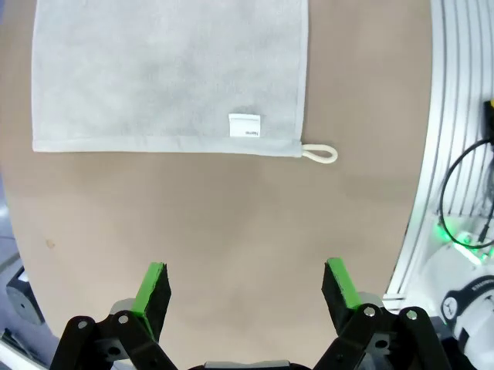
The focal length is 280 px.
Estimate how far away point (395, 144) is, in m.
0.27
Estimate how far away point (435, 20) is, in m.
0.32
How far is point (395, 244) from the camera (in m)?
0.30
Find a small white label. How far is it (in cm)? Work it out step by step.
Pixel: (245, 125)
Opposite edges: (229, 125), (260, 125)
Size in the image = 260 - 229 = 31 px
True size ≈ 3.1 cm
Distance = focal length * true size / size in the image = 280 * 3.1 / 31 = 28.0 cm
